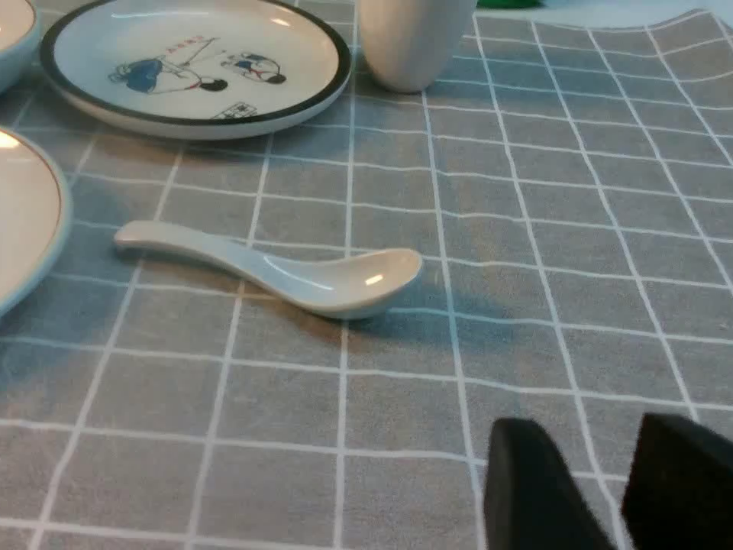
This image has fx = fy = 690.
the spoon at (294,276)/the point at (111,159) closer to camera:
The spoon at (294,276).
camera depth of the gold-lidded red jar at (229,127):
Not in the image.
farther one between the point at (590,210) and the point at (495,328):
The point at (590,210).
